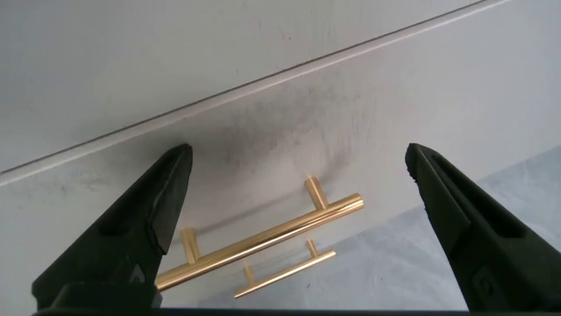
Say the depth of point <536, 211>. 61.7 cm
Could you tell me how far apart point <305, 302> and point <289, 288> really are? 4.2 cm
Using depth, how far is point <536, 211> from point <538, 211>? 0.3 cm
Distance of point <289, 288> from the lens? 61.2 cm
